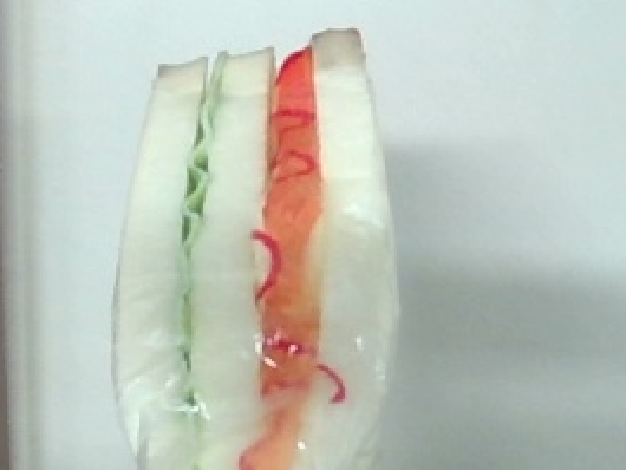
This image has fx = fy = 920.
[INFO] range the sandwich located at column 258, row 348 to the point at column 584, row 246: 8 in
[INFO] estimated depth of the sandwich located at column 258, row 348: 6 in
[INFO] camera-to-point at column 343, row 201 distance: 7 in
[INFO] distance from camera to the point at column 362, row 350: 6 in
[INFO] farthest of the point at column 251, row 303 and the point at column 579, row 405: the point at column 579, row 405
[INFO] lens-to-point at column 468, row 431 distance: 14 in
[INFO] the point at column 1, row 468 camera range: 14 in
